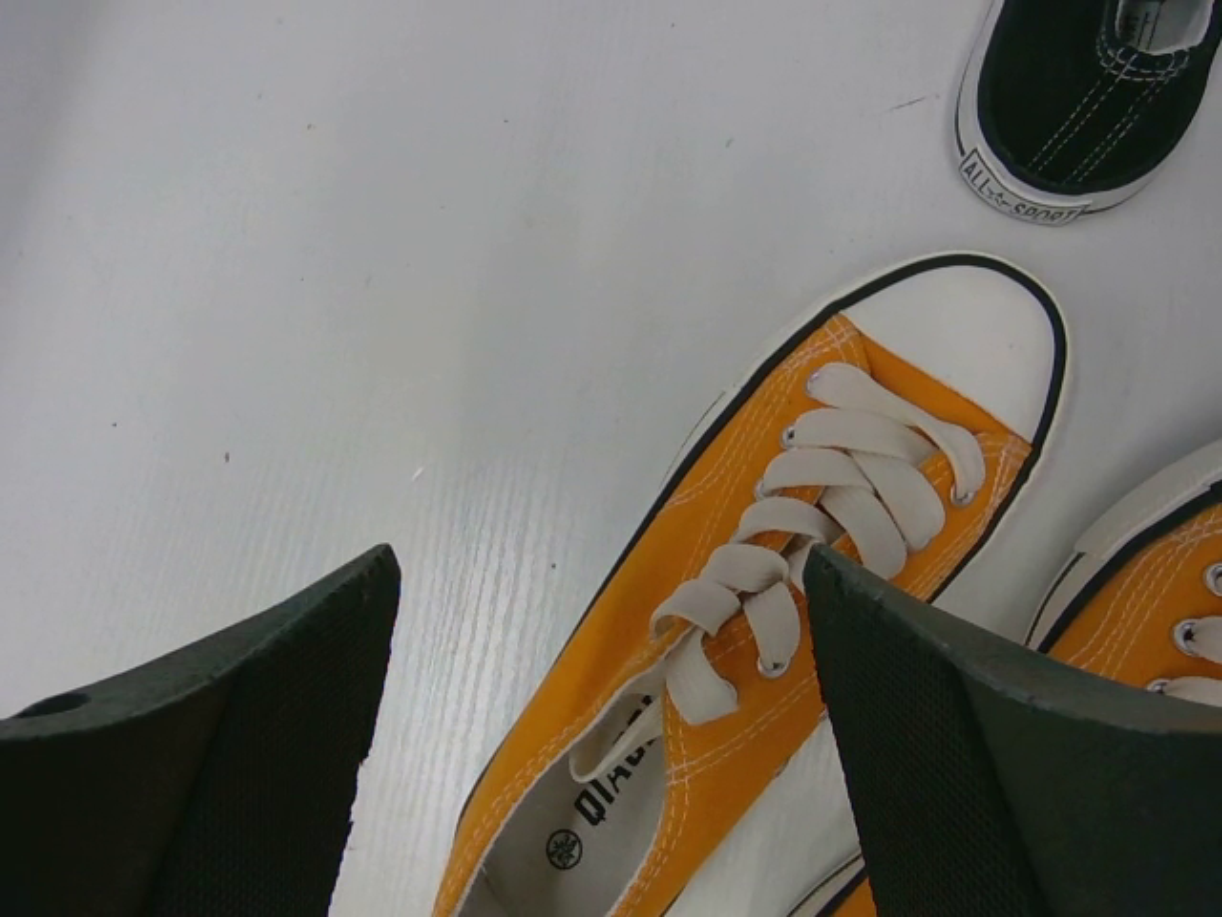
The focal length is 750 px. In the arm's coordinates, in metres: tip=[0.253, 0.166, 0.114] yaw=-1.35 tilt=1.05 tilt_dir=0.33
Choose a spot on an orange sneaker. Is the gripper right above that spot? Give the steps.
Orange sneaker: pixel (764, 612)
Where the gripper would land: (643, 573)
Error right in the picture ≈ 0.033 m
Error up in the picture ≈ -0.010 m
Picture right, in the arm's axes = (cos(yaw), sin(yaw)) = (cos(-1.35), sin(-1.35)) = (0.219, -0.976)
Picture up, in the arm's axes = (-sin(yaw), cos(yaw)) = (0.976, 0.219)
Move = error right · picture right + error up · picture up = 0.033 · (0.219, -0.976) + (-0.010) · (0.976, 0.219) = (-0.003, -0.034) m
Target = tip + move = (0.253, 0.166) + (-0.003, -0.034) = (0.250, 0.132) m
Length of the move = √((-0.003)² + (-0.034)²) = 0.034 m
Lined up (within 0.02 m)? 0.034 ≥ 0.02, so no
